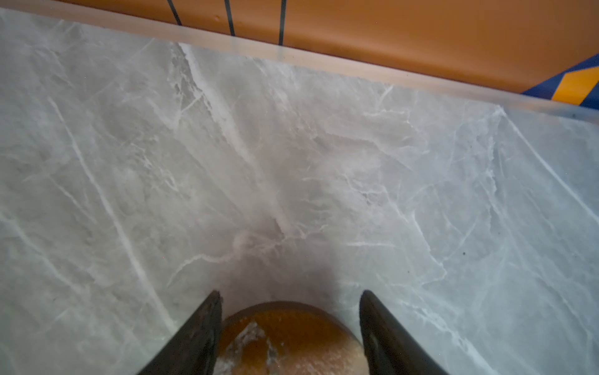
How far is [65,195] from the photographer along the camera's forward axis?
105mm

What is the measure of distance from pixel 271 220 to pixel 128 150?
84 mm

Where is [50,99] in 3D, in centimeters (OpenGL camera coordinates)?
(-12.9, 4.2, -11.1)

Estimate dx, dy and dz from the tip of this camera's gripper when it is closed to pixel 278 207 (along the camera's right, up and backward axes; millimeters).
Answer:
(-7, 39, -22)

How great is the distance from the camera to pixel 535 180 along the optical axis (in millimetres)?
138

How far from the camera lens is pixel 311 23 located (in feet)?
0.452

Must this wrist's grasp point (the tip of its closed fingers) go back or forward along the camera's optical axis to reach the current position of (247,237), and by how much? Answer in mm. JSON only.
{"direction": "forward", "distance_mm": 18}

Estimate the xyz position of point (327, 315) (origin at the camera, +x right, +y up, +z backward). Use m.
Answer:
(0.018, -0.064, -0.109)

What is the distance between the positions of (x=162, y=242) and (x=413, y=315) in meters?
0.139

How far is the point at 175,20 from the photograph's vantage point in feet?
0.476

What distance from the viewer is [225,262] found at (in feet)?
0.358

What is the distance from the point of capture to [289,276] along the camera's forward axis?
0.112 meters

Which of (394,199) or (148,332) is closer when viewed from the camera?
(148,332)

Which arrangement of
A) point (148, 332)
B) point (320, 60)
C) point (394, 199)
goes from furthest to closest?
point (320, 60) > point (394, 199) > point (148, 332)

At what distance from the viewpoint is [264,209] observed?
115 millimetres

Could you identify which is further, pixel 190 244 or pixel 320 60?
pixel 320 60

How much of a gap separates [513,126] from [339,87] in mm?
123

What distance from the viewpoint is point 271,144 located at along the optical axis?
0.398 ft

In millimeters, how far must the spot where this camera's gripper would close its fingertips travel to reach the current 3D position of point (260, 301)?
22

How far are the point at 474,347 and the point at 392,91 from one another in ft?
0.482

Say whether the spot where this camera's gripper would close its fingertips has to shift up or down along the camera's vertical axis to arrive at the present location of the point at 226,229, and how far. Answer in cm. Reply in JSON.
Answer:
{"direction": "up", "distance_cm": 2.9}

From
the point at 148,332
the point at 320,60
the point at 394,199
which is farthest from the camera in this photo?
the point at 320,60

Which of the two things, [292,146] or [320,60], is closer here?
[292,146]

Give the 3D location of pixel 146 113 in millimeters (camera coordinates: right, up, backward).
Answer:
(-80, 37, -116)

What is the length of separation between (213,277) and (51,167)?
0.098 metres

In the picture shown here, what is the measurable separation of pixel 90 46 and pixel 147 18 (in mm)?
44

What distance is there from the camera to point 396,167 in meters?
0.128
